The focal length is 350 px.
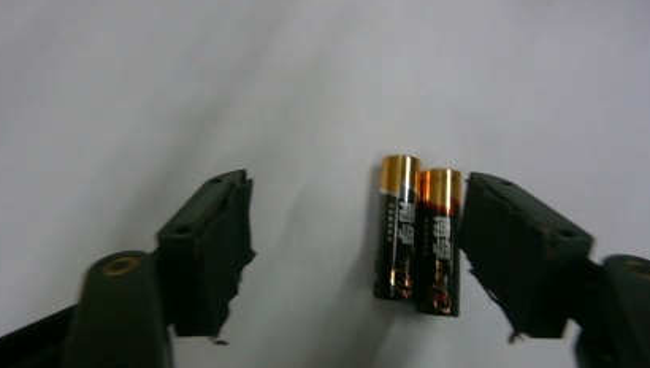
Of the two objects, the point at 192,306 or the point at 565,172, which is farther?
the point at 565,172

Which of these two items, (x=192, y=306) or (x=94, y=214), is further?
(x=94, y=214)

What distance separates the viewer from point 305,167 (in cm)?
13.0

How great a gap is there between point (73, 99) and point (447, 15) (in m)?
0.16

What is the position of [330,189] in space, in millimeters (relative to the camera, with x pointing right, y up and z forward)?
(2, -2, 128)

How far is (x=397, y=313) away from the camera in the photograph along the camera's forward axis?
0.12 meters

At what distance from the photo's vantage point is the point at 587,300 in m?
0.07

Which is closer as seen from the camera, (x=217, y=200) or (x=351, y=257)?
(x=217, y=200)

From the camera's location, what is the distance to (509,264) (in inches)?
3.05

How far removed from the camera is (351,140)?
133 millimetres

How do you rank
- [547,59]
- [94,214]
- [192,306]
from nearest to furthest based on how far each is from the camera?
[192,306] → [94,214] → [547,59]

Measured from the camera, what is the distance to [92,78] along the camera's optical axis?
13.4cm

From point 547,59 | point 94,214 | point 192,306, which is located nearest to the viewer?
point 192,306

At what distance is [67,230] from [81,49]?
7.2 centimetres

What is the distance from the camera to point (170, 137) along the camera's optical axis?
13.0 centimetres

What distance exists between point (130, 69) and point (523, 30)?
0.539 ft

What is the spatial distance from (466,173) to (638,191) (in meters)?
0.07

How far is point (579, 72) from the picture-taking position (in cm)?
14.4

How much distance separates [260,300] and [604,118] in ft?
0.50

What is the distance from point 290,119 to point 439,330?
3.69 inches

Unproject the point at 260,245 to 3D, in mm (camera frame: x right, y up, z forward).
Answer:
(-23, -22, 122)

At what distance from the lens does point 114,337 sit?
0.05m

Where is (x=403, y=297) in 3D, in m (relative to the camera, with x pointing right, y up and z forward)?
(0.025, -0.036, 0.110)
